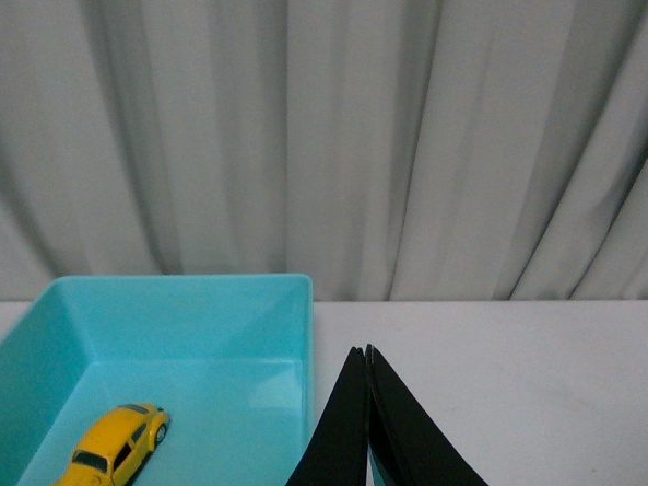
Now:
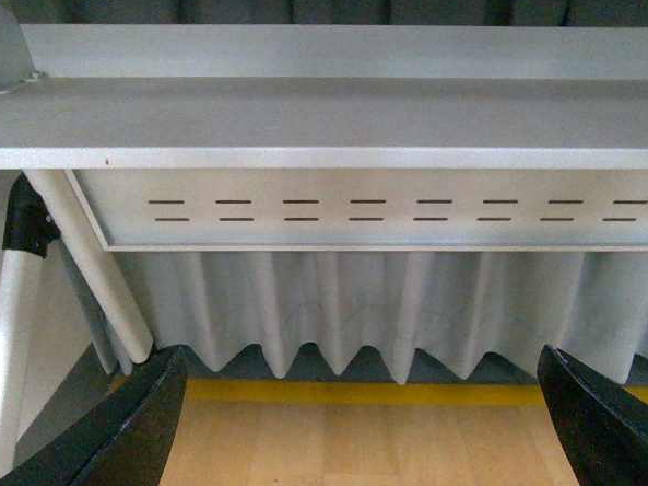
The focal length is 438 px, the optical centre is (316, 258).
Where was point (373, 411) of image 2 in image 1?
hidden
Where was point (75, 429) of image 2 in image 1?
on the gripper
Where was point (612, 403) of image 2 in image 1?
on the gripper
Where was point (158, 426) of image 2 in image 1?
on the gripper
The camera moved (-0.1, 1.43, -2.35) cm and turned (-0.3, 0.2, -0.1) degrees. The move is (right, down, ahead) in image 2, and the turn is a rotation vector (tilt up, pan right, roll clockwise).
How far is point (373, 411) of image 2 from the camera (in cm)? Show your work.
In image 1: hidden, so can't triangulate
Estimated depth ≈ 78.8 cm
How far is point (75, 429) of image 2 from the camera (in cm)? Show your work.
In image 1: it moves with the camera, so can't triangulate
Estimated depth ≈ 7.0 cm
